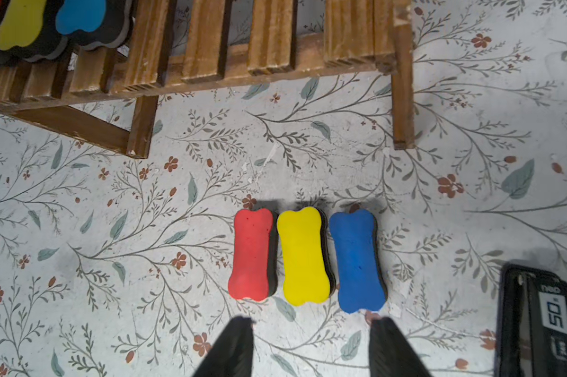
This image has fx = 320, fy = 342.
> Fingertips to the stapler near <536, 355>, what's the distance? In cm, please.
Roughly 16.7 cm.
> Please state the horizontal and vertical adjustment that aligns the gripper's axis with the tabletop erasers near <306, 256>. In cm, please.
0.7 cm left / 10.0 cm down.
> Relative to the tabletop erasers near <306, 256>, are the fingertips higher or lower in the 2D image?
Lower.
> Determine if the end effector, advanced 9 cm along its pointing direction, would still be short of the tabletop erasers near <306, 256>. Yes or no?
Yes.
